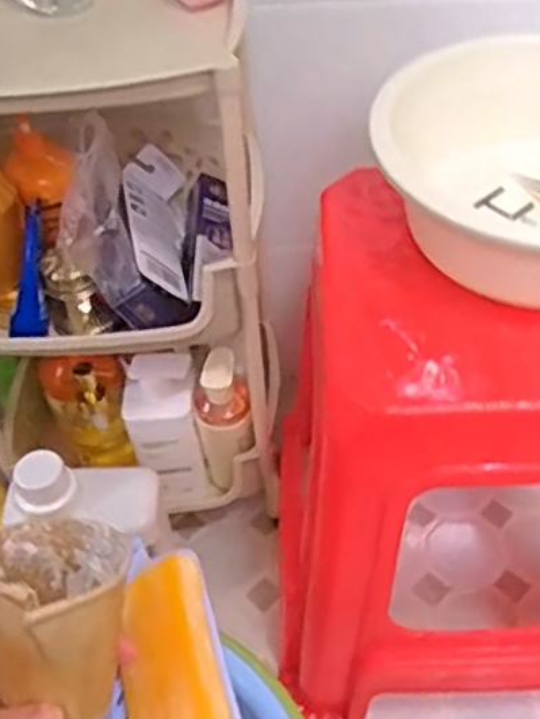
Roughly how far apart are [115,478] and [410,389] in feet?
1.305

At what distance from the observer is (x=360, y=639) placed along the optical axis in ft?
2.405

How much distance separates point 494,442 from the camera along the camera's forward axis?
0.545m

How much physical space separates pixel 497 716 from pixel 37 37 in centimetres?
79.8

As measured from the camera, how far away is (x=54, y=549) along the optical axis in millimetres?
418

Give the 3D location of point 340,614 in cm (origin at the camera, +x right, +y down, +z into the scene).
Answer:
(6.3, 22.7, 70.7)

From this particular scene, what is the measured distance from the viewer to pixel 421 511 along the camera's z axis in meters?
1.024

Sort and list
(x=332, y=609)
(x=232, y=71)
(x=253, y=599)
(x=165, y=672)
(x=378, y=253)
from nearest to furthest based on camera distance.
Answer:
1. (x=165, y=672)
2. (x=232, y=71)
3. (x=378, y=253)
4. (x=332, y=609)
5. (x=253, y=599)

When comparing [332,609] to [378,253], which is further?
[332,609]

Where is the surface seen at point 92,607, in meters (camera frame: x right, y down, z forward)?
(-0.078, 0.110, 0.357)

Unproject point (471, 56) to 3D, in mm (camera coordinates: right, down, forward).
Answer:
(153, -229, 607)

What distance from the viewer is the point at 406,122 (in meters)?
0.615

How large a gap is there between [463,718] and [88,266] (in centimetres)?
60.6

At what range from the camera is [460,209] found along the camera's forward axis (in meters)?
0.673

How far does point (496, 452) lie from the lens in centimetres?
55.2

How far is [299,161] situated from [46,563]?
0.607 metres

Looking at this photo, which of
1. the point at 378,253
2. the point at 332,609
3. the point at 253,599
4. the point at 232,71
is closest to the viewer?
the point at 232,71

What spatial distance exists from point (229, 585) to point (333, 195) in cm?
50.3

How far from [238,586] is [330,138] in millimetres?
533

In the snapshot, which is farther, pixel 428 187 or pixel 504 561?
pixel 504 561

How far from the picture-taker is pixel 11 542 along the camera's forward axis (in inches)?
16.20

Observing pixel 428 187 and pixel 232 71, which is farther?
pixel 428 187

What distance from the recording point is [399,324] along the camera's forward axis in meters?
0.584
